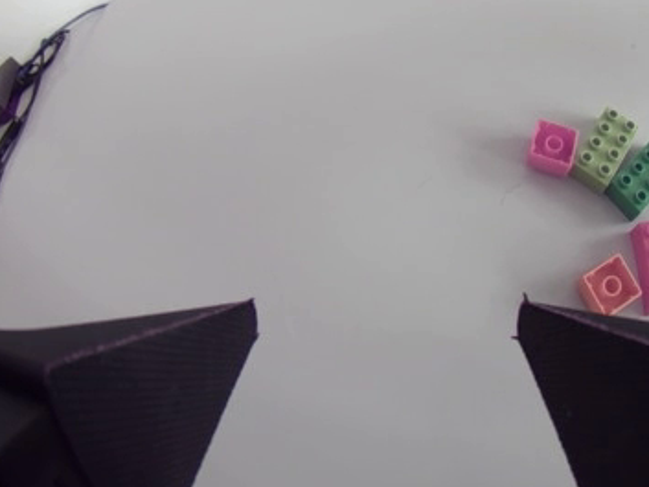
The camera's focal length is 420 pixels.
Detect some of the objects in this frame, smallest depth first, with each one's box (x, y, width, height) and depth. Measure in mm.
1. pink toy brick: [579, 254, 63, 60], 239 mm
2. dark green toy brick: [570, 108, 68, 85], 268 mm
3. pink toy brick: [528, 121, 49, 55], 284 mm

